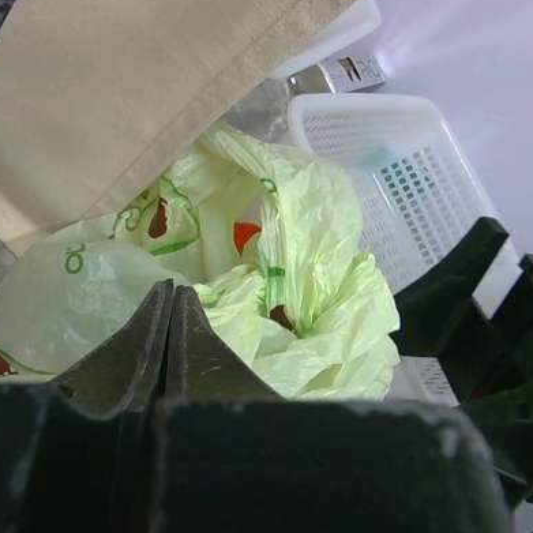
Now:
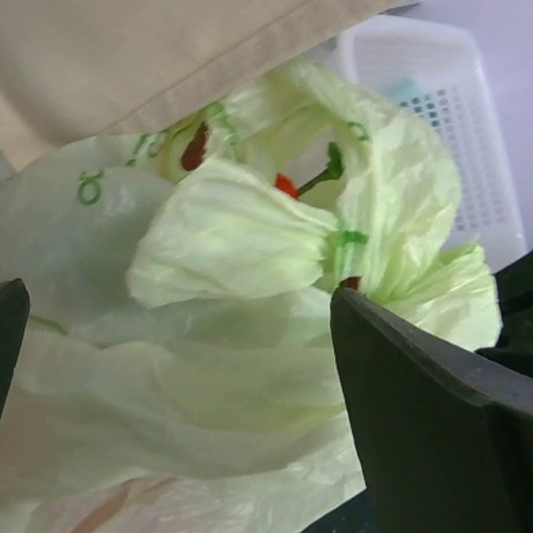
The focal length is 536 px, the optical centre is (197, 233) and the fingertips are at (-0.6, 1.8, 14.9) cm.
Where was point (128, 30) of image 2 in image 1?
[89, 127]
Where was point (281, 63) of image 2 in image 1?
[203, 132]
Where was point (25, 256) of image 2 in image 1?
[27, 324]
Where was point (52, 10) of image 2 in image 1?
[29, 121]
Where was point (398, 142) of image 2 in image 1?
[304, 190]
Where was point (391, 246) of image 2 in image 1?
[304, 275]
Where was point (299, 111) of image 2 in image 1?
[236, 174]
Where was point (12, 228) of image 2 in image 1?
[16, 302]
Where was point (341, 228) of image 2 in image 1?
[266, 265]
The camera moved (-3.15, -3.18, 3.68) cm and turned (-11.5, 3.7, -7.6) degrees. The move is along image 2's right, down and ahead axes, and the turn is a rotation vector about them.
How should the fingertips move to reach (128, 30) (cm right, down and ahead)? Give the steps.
In image 1: (89, 127)
Lens distortion: small
Without the rotation = (89, 127) rotated by (11.5, -3.7, 7.6) degrees = (68, -11)
Parallax in x = 68 - 128 = -60 px
Pixels from centre = 68 - 197 = -129 px
Depth = (focal length * move right - pixels from centre * move ahead) / parallax = (536 * (-3.15) - (-129) * 3.68) / (-60) = (-1688.4 - (-474.72)) / (-60) = -1213.68 / (-60) = 20.2 cm
Right of the camera = (x - centre x) * depth / focal length = (128 - 197) * 20.2 / 536 = -2.6 cm
Down from the camera = (y - centre y) * depth / focal length = (30 - 233) * 20.2 / 536 = -7.7 cm
From the fingertips = (right, down, depth) - fingertips = (-2.6, -7.7, 20.2) - (-0.6, 1.8, 14.9) = (-2.0, -9.5, 5.3) cm
Between the fingers? no
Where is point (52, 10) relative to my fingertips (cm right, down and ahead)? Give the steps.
In image 1: (29, 121)
Lens distortion: small
Without the rotation = (29, 121) rotated by (11.5, -3.7, 7.6) degrees = (2, -28)
Parallax in x = 2 - 52 = -50 px
Pixels from centre = 2 - 197 = -195 px
Depth = (focal length * move right - pixels from centre * move ahead) / parallax = (536 * (-3.15) - (-195) * 3.68) / (-50) = (-1688.4 - (-717.6)) / (-50) = -970.8 / (-50) = 19.4 cm
Right of the camera = (x - centre x) * depth / focal length = (52 - 197) * 19.4 / 536 = -5.2 cm
Down from the camera = (y - centre y) * depth / focal length = (10 - 233) * 19.4 / 536 = -8.1 cm
From the fingertips = (right, down, depth) - fingertips = (-5.2, -8.1, 19.4) - (-0.6, 1.8, 14.9) = (-4.6, -9.9, 4.5) cm
Between the fingers? no
